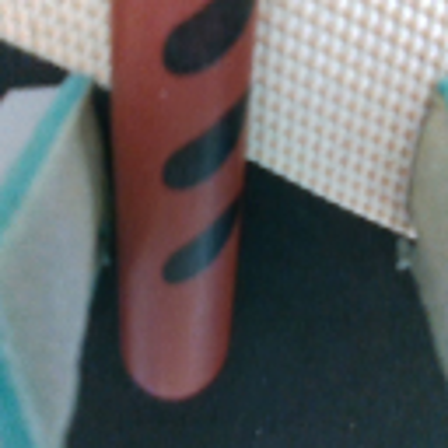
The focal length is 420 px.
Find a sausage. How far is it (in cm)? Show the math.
Location: (183, 194)
Opposite edges: (117, 199), (239, 199)
Span in the image = 239 - 117 = 122 px
Actual span ≈ 1.6 cm
Distance from the camera = focal length * actual span / span in the image = 420 * 1.6 / 122 = 5.5 cm
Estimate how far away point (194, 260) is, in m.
0.052
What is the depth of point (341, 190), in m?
0.061
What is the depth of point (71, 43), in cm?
5.6
